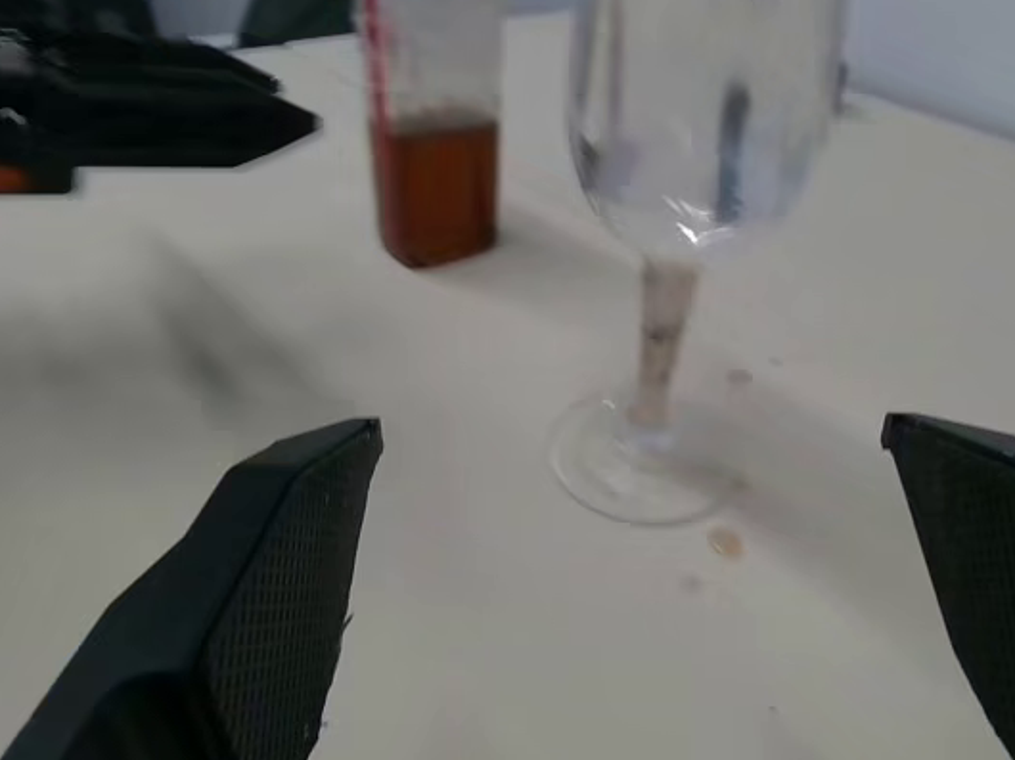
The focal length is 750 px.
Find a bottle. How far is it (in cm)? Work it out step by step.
Pixel: (429, 16)
Edges: (370, 91), (498, 83)
Span in pixels = √((498 - 370)² + (91 - 83)²) = 128 px
Physical span ≈ 5.6 cm
Distance from the camera = focal length · physical span / span in pixels = 750 · 5.6 / 128 = 32.8 cm
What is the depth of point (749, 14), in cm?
16.2
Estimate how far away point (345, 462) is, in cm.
8.8
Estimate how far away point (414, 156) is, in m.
0.327
